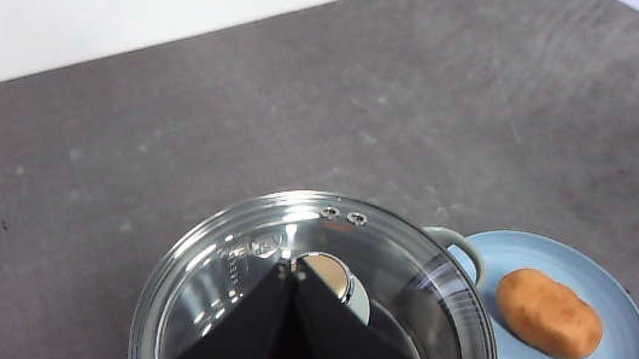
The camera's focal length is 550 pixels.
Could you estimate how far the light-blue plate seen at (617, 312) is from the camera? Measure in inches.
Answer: Close to 20 in.
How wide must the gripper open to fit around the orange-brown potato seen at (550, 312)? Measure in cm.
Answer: About 6 cm, judging by the image.
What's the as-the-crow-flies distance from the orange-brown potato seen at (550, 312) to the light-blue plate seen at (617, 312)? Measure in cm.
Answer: ~10 cm
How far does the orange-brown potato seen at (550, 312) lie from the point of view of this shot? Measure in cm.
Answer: I'd estimate 47 cm.
